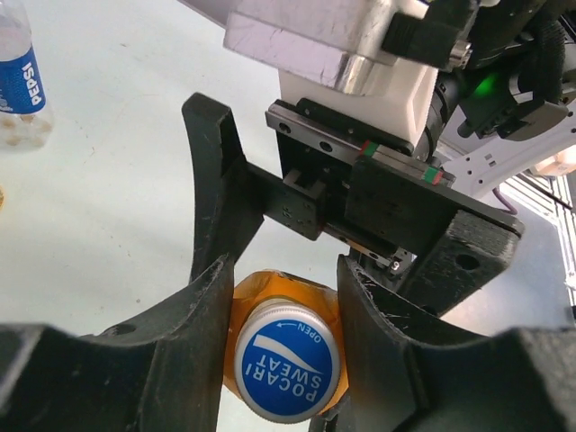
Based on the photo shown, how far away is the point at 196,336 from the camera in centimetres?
8.5

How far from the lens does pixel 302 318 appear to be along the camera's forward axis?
100 millimetres

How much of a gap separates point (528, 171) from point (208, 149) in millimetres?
1015

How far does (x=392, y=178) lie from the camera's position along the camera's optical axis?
0.13 meters

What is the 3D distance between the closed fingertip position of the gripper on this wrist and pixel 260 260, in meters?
0.35

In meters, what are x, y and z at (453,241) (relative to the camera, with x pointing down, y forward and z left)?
(0.008, 0.117, -0.054)

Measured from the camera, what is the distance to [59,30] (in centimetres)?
51.9

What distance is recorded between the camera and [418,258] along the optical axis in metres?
0.14

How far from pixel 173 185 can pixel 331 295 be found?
402 mm

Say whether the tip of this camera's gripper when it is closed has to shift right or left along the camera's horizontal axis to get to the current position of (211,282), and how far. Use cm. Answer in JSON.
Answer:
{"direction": "left", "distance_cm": 2.2}

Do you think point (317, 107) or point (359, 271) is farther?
point (317, 107)

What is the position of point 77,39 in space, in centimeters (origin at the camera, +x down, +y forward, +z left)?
(-27.1, 52.5, 32.2)

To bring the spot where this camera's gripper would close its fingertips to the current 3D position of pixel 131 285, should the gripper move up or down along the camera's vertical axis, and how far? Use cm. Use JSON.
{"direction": "down", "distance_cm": 6.1}

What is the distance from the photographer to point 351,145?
138mm

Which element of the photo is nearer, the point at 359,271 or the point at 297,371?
the point at 297,371

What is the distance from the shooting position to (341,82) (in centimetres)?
10.0

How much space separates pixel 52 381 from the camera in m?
0.04

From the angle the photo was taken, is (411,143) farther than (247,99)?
No

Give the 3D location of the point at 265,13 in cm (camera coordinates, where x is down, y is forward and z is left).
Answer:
(-5.9, 10.0, 0.7)

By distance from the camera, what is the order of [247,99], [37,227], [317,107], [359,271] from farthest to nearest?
[247,99], [37,227], [317,107], [359,271]

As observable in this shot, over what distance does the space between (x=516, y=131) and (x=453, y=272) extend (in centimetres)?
13.8

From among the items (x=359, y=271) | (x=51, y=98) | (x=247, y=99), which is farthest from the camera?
(x=247, y=99)

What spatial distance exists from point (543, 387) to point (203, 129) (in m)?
0.14

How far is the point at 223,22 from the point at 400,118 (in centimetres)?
69.4

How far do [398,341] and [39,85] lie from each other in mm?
453

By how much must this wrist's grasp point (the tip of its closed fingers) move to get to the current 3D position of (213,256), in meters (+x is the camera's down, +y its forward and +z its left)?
(0.003, 0.042, 0.040)

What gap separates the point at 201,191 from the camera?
0.581 feet
